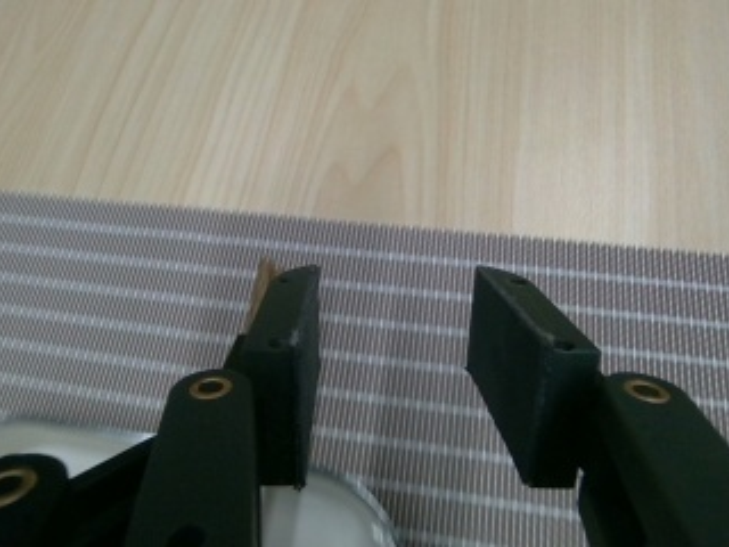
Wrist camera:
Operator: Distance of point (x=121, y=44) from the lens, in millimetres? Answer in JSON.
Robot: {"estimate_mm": 237}
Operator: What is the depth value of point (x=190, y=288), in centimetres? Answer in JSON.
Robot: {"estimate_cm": 18.6}
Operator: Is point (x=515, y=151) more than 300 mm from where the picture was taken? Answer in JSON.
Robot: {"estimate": false}
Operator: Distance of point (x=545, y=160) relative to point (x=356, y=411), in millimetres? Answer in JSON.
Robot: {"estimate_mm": 117}
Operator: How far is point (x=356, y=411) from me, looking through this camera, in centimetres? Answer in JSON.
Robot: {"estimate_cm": 16.3}
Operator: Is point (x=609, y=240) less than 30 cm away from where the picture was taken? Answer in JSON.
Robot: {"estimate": true}
